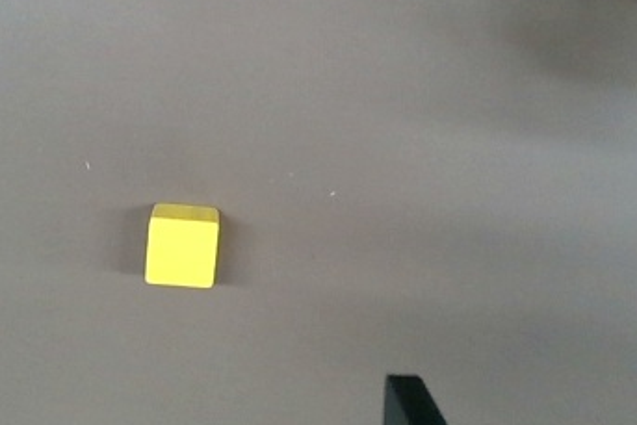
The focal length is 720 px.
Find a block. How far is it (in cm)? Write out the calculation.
Pixel: (182, 245)
Edges: (178, 287), (185, 204)
Size in the image = sqrt((185 - 178)^2 + (287 - 204)^2) = 83 px
Actual size: about 6.2 cm
Depth = focal length * actual size / size in the image = 720 * 6.2 / 83 = 53.8 cm
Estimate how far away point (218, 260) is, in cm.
56.9
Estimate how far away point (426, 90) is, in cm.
55.1
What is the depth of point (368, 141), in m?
0.56
